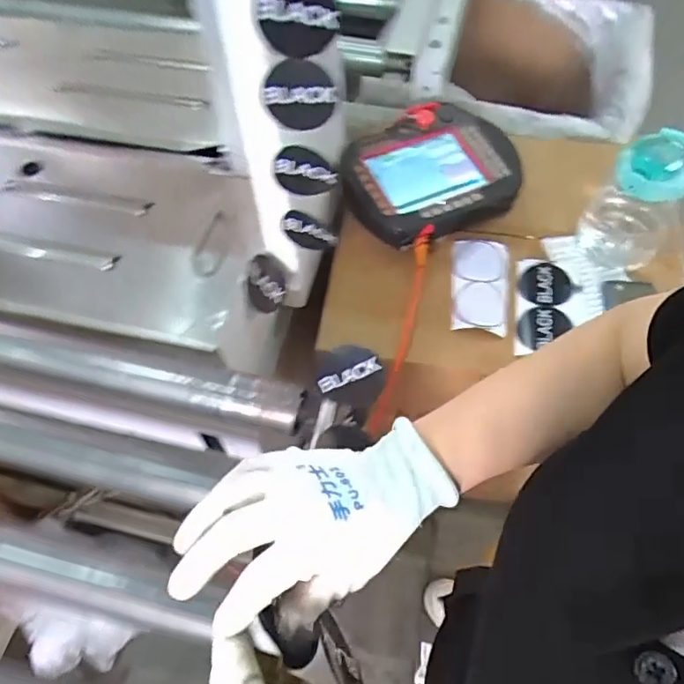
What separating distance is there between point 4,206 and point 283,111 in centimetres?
47.7

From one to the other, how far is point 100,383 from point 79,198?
0.303 metres

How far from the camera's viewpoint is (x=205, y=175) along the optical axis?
80.5 centimetres

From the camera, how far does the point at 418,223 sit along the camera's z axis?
2.831 ft

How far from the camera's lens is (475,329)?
812mm

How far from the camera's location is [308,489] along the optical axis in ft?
1.037

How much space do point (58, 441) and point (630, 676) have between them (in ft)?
1.926

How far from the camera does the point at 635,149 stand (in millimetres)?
793

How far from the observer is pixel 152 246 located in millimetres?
734

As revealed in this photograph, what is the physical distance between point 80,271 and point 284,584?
1.910ft

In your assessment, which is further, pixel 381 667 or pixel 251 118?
pixel 381 667

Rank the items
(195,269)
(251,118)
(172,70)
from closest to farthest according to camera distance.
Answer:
(251,118) → (195,269) → (172,70)

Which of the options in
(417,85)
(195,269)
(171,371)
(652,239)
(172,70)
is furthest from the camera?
(417,85)

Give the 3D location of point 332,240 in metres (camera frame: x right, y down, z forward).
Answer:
(-0.012, -0.131, 0.716)

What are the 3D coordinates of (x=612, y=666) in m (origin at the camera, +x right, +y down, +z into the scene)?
(0.083, 0.100, 0.171)

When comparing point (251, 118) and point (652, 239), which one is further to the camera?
point (652, 239)

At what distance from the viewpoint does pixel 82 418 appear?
3.000 ft

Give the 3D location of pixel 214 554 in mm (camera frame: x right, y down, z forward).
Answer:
(-71, 119, 310)

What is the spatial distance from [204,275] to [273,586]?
0.504 meters

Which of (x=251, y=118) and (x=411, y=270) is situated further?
(x=411, y=270)

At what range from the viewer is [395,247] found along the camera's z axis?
2.880 ft

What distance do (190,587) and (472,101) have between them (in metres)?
1.135

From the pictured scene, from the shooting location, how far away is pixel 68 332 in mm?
681
